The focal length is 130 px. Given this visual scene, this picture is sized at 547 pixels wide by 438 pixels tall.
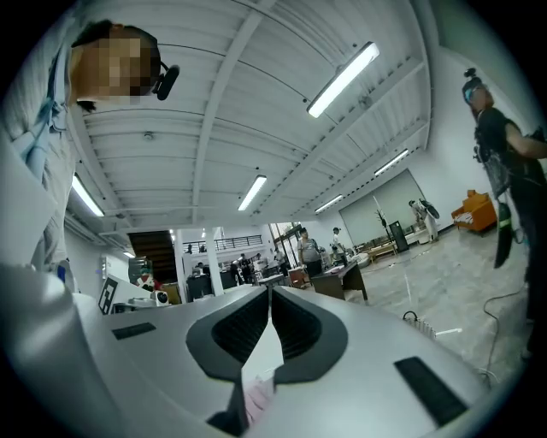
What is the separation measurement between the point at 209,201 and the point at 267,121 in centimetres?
222.1

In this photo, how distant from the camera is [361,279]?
187.1cm

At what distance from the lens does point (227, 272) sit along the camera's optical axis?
143.37 inches

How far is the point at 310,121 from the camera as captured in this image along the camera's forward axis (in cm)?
169.0

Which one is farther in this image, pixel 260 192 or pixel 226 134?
pixel 260 192

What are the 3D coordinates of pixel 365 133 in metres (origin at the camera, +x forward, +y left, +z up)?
(2.046, -2.052, 1.922)

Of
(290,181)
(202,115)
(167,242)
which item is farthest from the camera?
(167,242)

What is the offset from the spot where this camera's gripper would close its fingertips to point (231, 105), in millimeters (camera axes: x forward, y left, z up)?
(1126, 475, 1506)

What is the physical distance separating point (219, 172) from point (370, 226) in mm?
5585

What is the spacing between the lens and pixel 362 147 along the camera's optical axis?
8.095 feet

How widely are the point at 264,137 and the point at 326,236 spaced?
4.291m

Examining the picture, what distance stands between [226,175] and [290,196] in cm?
212.5

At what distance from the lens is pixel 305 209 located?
477.0 cm

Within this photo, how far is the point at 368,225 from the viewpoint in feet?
14.630

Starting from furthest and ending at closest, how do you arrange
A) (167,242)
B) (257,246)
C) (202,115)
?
(257,246) > (167,242) > (202,115)

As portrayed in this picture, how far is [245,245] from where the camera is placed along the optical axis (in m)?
4.466

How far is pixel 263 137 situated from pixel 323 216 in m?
4.127

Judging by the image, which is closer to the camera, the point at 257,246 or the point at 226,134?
the point at 226,134

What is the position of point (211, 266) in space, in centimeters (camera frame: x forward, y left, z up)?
(315.0, 155.5, -117.6)

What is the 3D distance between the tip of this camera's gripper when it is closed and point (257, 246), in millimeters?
4521

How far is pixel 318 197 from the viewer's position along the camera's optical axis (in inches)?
174.76

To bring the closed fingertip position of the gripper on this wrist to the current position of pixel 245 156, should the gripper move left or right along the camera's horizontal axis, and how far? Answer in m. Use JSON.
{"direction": "left", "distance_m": 0.419}

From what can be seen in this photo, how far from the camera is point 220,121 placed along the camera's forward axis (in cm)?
138.8

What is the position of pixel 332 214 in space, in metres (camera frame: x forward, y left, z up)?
(4.885, -2.553, 0.326)

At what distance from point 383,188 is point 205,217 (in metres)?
6.314

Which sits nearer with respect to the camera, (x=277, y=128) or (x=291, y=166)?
(x=277, y=128)

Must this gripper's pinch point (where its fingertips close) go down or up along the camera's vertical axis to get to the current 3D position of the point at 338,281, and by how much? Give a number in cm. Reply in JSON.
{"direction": "down", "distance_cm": 76.3}
